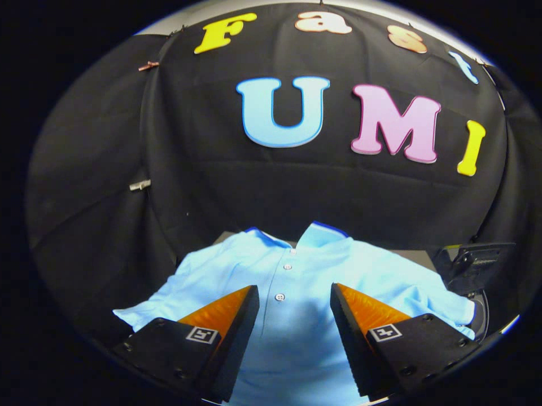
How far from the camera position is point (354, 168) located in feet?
1.983

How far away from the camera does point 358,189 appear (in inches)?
25.00

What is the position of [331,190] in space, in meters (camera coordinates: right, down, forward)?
(0.229, -0.056, 0.664)

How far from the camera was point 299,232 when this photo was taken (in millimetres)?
784

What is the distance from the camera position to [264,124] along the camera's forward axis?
0.616 metres

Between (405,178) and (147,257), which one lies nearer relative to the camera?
(405,178)

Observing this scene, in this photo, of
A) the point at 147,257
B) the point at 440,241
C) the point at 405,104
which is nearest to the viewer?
the point at 405,104

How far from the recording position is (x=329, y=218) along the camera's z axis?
718 mm

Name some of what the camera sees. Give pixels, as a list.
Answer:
- light blue polo shirt [301,270]
- small metal clip [139,185]

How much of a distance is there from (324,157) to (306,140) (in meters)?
0.097

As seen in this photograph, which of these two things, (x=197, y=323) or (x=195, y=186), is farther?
(x=195, y=186)

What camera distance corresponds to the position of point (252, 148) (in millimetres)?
670

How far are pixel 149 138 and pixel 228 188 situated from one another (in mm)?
527

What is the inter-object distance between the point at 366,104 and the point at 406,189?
16.37 inches

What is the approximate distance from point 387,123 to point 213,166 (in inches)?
28.45

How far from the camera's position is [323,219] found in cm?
72.7

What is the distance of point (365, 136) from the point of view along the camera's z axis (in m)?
0.540

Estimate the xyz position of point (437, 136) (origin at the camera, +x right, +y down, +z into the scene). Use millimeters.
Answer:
(641, -315, 436)
